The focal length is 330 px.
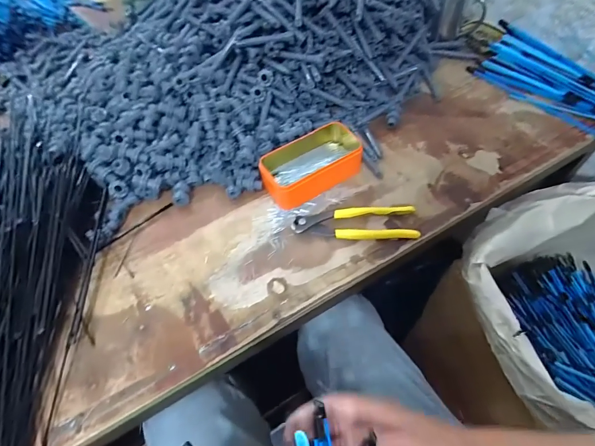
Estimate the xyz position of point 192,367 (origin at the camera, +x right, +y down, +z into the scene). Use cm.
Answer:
(-11.7, 16.1, 37.4)

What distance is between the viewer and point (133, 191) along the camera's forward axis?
497mm

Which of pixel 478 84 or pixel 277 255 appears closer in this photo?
pixel 277 255

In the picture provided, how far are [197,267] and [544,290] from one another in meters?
0.63

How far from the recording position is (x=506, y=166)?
1.600ft

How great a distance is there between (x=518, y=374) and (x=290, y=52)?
1.823 feet

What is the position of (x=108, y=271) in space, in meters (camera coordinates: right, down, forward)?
(-0.254, 0.065, 0.452)

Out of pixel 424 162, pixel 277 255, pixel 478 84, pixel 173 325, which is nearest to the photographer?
pixel 173 325

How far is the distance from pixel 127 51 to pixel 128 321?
17.79 inches

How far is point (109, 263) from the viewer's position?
18.04 inches

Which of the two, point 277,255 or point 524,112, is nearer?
point 277,255

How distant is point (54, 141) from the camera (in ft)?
1.64

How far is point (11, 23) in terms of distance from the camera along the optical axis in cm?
73.3

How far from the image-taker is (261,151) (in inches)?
19.58

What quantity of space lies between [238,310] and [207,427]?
0.14 metres

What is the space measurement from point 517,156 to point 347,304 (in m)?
0.33

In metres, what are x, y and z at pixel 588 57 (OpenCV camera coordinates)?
(0.472, -0.268, 0.538)

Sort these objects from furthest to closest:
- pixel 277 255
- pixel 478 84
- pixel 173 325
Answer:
pixel 478 84 > pixel 277 255 > pixel 173 325

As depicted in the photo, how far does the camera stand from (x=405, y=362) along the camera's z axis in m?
0.45

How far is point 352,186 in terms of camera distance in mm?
498

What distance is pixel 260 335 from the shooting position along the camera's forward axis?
0.39 meters

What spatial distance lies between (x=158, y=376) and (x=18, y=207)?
283 mm

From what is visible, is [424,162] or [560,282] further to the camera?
[560,282]
